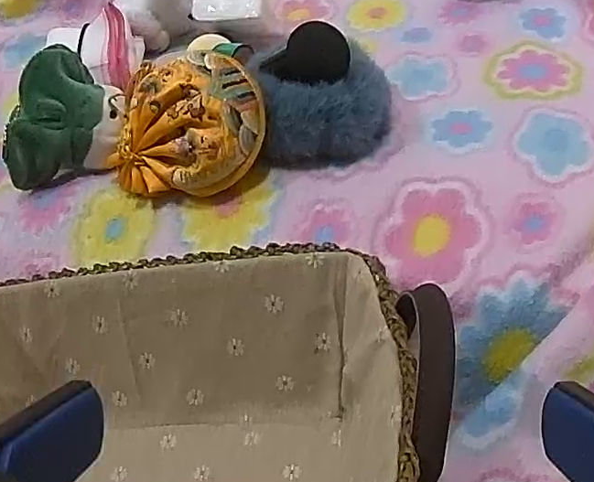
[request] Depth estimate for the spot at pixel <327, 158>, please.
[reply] About 38.7cm from the camera.
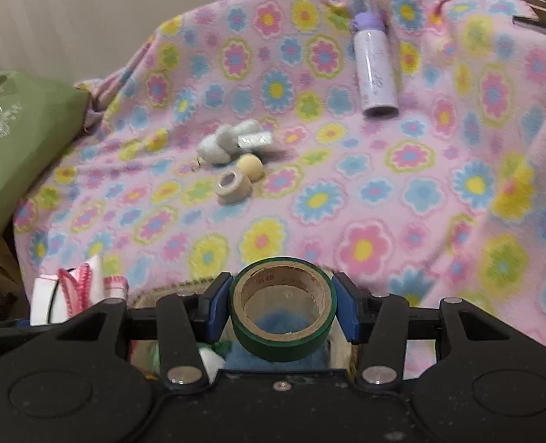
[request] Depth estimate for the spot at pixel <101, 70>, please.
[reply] About 67.0cm from the camera.
